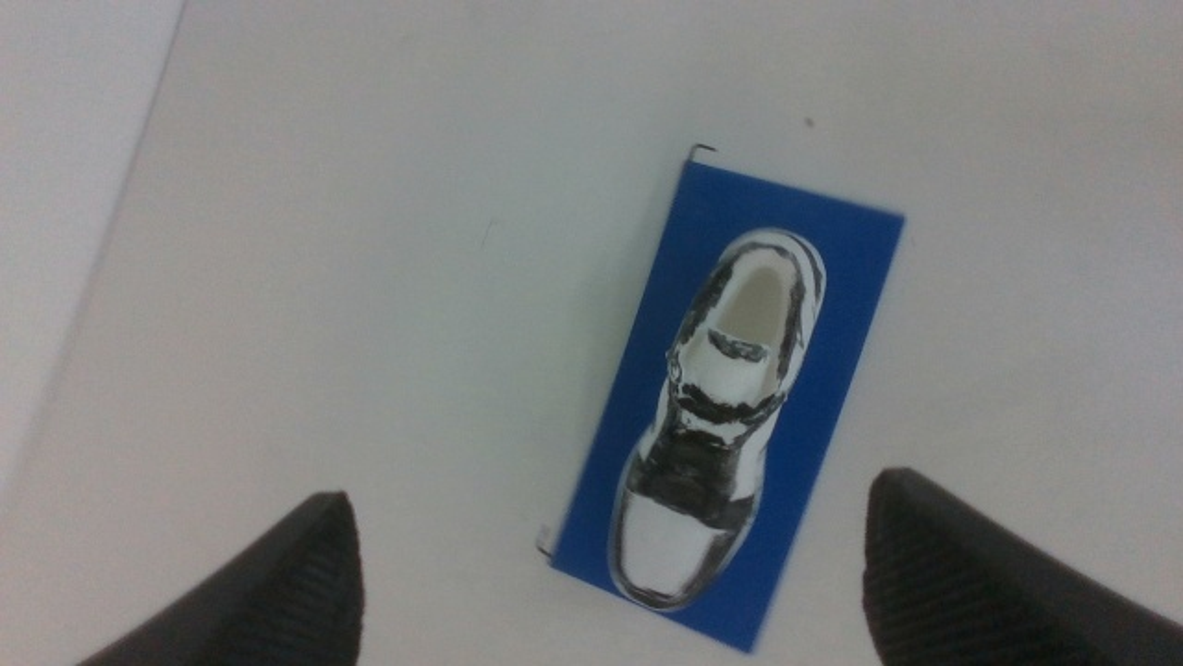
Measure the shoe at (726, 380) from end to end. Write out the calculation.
True size ~ 17.1 cm
Edges: (651, 608), (776, 232)
Apparent size = sqrt((776 - 651)**2 + (608 - 232)**2) = 396 px
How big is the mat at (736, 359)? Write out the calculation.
True size ~ 19.3 cm
Edges: (645, 607), (799, 191)
Apparent size = sqrt((799 - 645)**2 + (607 - 191)**2) = 444 px
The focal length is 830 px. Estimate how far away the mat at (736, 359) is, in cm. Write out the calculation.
Depth = focal length * true size / apparent size = 830 * 19.3 / 444 = 36.1 cm
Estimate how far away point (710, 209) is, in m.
0.379
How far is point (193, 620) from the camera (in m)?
0.083
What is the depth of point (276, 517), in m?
0.430
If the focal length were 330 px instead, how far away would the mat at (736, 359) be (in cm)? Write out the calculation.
Depth = focal length * true size / apparent size = 330 * 19.3 / 444 = 14.3 cm
